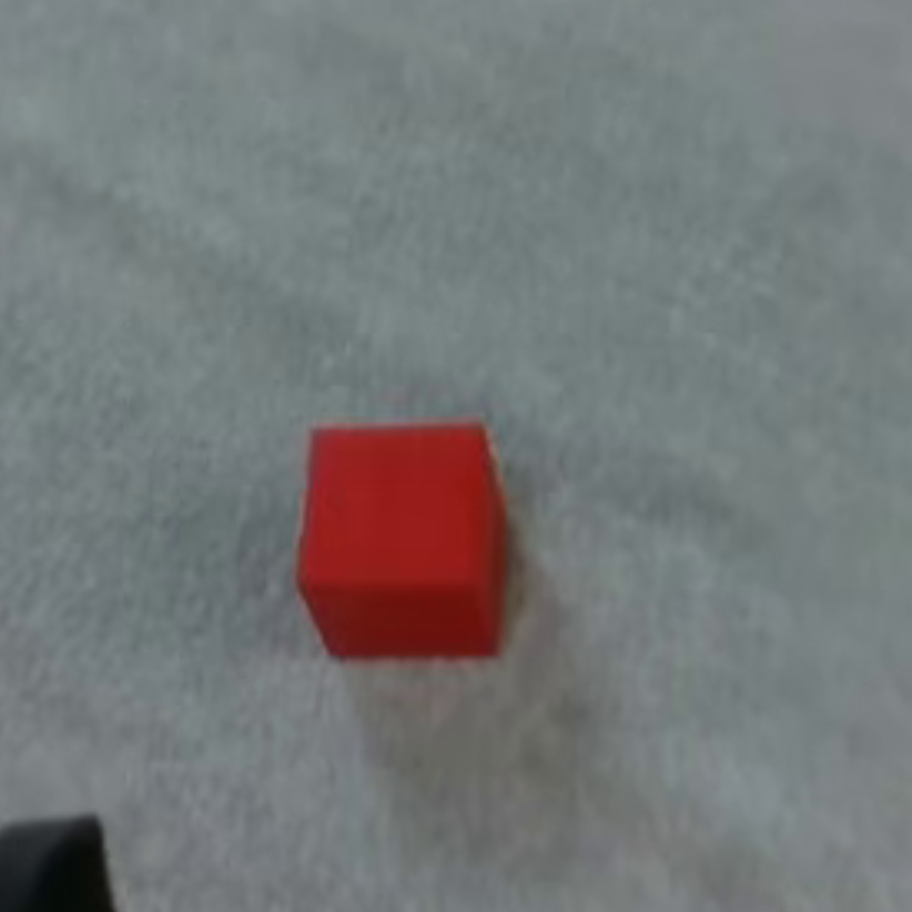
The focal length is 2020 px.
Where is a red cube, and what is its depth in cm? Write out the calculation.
Location: (401, 517)
Endpoints: (401, 427), (401, 657)
Span in pixels = 657 − 427 = 230 px
True span ≈ 5.2 cm
Depth = focal length × true span ÷ span in pixels = 2020 × 5.2 ÷ 230 = 45.7 cm
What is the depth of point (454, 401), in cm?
49.6
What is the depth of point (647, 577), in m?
0.467
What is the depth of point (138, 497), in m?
0.490
